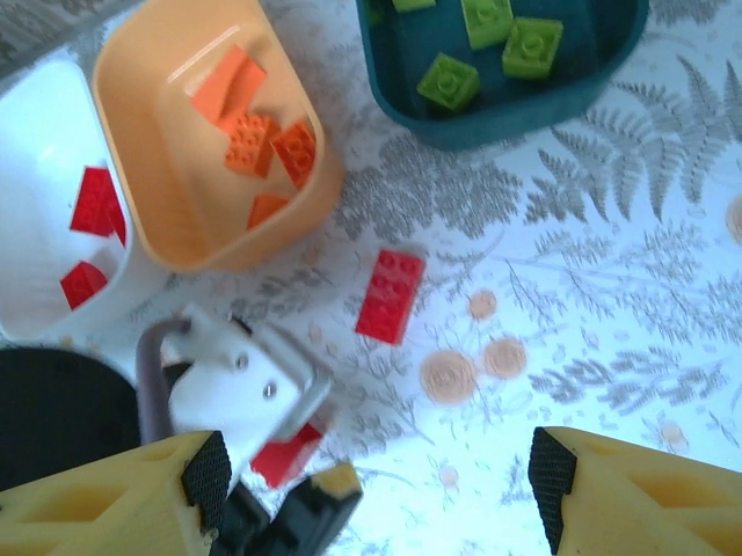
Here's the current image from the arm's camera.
<question>how far the teal tray at [510, 116] from gripper fingers</question>
<answer>23.9 cm</answer>
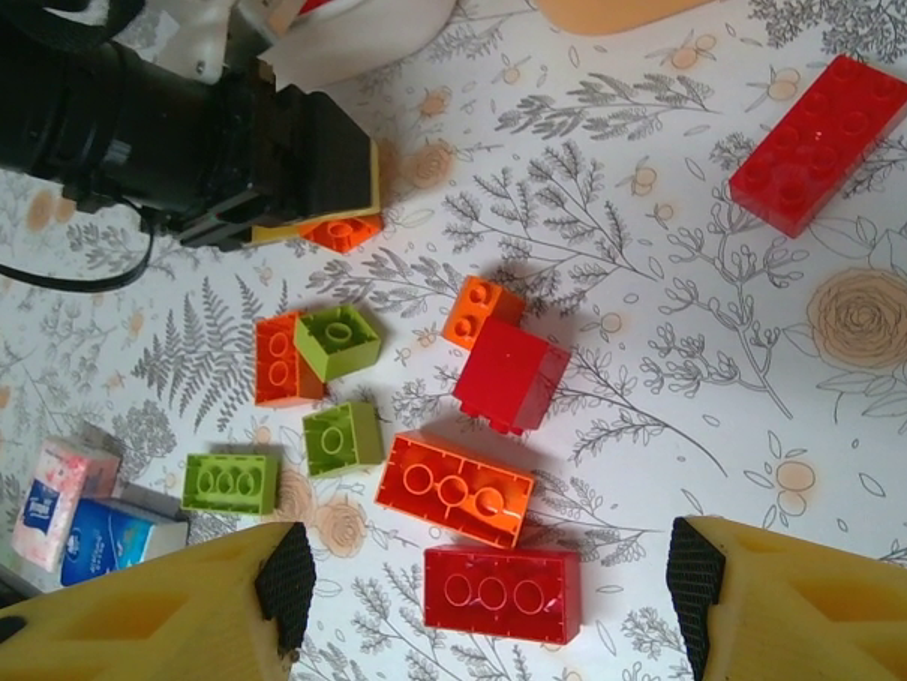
<question>how far the red block from gripper fingers</question>
<answer>15.2 cm</answer>
